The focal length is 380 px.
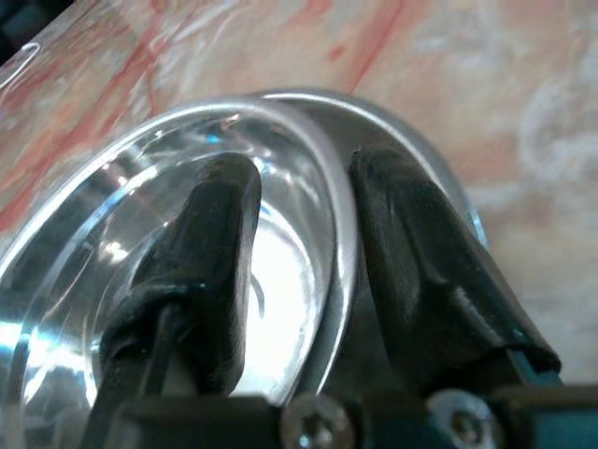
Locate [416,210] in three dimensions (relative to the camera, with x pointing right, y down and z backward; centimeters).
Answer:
(2.1, -0.2, -6.7)

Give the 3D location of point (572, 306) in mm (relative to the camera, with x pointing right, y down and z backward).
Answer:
(72, 23, -98)

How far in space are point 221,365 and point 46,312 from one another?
119 mm

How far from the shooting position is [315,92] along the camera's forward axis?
0.15 metres

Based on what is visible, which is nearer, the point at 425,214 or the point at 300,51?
the point at 425,214

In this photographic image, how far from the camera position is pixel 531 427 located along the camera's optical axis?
5.2 cm

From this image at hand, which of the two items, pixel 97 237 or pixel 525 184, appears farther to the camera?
pixel 97 237

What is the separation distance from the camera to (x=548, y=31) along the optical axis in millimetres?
155

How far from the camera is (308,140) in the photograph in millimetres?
108

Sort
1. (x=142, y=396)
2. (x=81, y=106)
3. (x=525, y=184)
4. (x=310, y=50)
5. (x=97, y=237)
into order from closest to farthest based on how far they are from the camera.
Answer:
(x=142, y=396), (x=525, y=184), (x=97, y=237), (x=310, y=50), (x=81, y=106)

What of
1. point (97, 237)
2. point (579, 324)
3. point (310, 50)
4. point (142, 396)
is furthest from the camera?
point (310, 50)

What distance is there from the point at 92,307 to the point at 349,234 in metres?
0.12

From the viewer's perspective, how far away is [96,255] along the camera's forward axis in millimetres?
161

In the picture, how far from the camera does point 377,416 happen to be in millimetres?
55

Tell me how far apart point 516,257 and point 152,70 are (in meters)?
0.35

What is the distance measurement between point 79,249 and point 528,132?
18.2 centimetres

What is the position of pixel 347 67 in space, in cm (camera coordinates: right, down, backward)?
(2.8, -8.3, -20.6)

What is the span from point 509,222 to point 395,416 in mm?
88

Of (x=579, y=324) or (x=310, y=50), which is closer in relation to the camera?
(x=579, y=324)

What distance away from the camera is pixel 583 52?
0.14m

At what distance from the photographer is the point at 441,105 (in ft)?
0.52

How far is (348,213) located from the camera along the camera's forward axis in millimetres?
85

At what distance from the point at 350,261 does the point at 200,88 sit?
0.24 m
